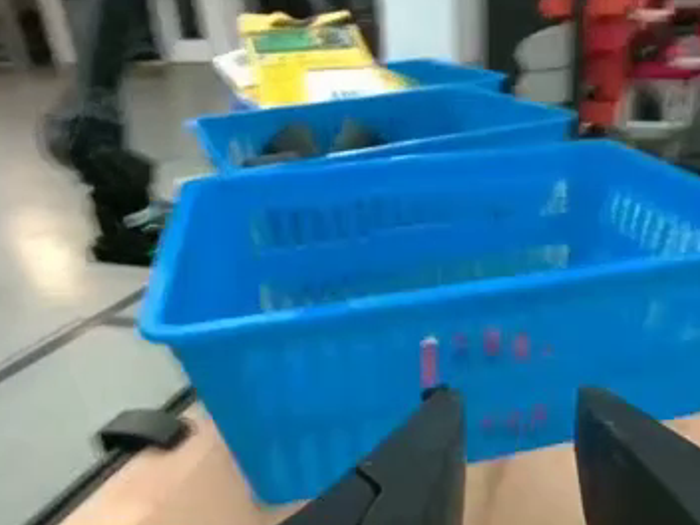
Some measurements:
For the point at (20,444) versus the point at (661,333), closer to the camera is the point at (661,333).
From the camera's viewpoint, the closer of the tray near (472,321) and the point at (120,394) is the tray near (472,321).
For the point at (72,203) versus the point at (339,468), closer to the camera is the point at (339,468).
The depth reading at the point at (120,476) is 41 centimeters.
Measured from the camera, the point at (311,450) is 15 centimeters away.
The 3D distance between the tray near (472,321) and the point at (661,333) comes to 5 centimeters.
